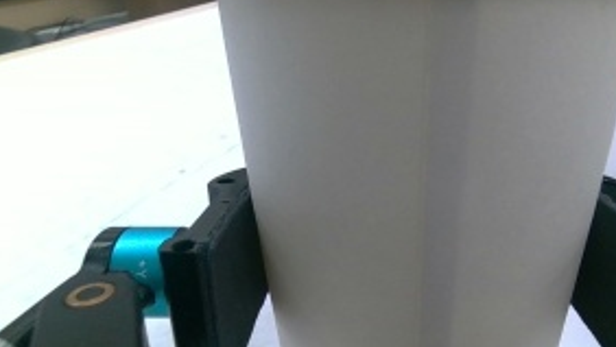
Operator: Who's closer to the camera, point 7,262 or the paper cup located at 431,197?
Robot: paper cup located at 431,197
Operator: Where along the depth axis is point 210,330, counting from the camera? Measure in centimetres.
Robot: 7.6
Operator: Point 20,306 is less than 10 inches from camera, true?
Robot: yes
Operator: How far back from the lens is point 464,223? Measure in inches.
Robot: 2.5
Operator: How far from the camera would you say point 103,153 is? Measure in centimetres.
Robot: 25.3
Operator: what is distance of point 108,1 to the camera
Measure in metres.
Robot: 2.666
